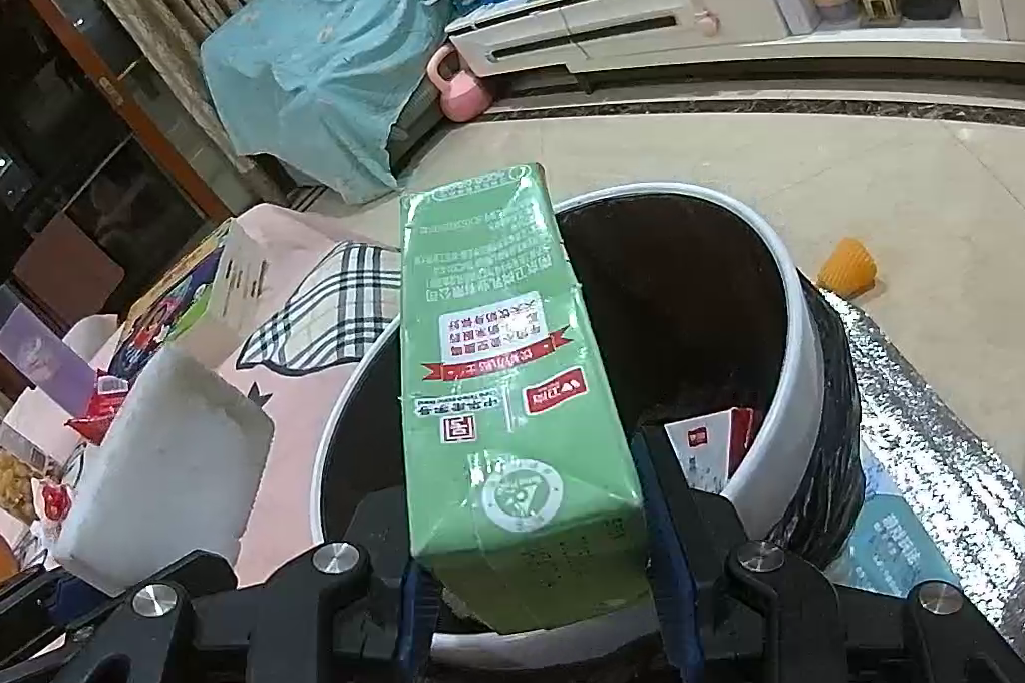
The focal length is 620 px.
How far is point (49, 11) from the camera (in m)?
1.909
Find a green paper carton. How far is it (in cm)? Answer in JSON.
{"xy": [507, 385], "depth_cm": 9.3}
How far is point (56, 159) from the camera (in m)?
2.867
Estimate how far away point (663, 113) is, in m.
1.395
